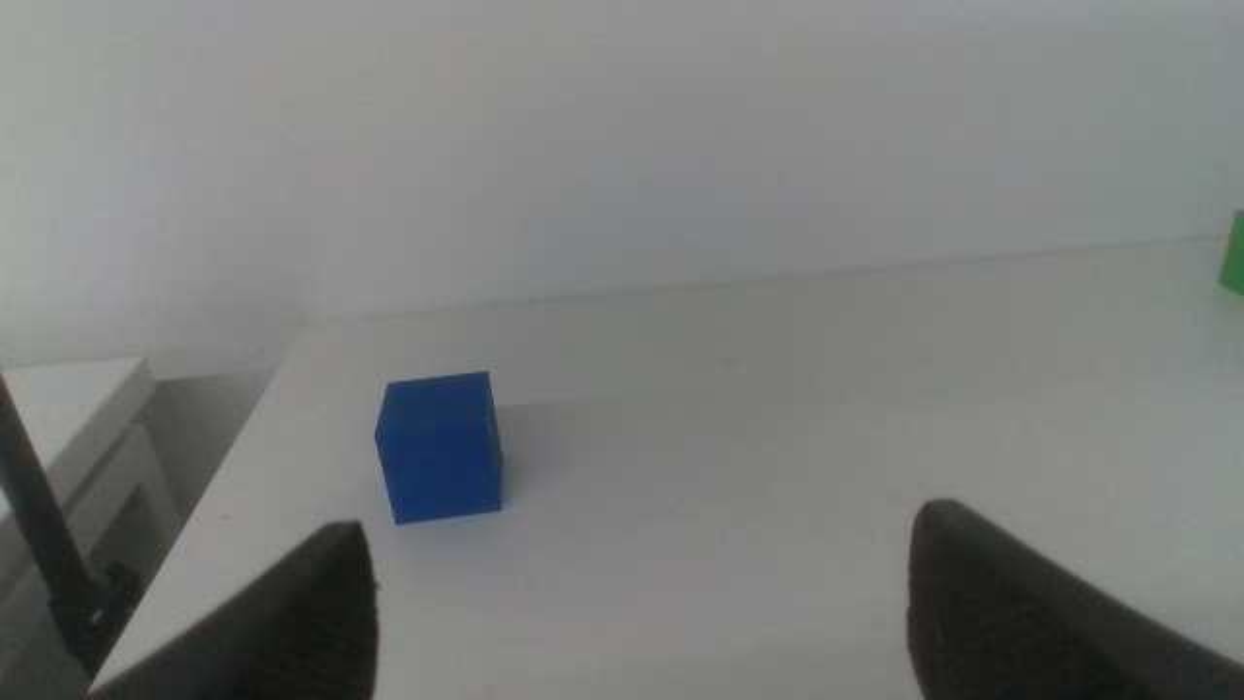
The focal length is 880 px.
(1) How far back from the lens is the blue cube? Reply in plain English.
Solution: The depth of the blue cube is 40 cm.
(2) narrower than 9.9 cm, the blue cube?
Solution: yes
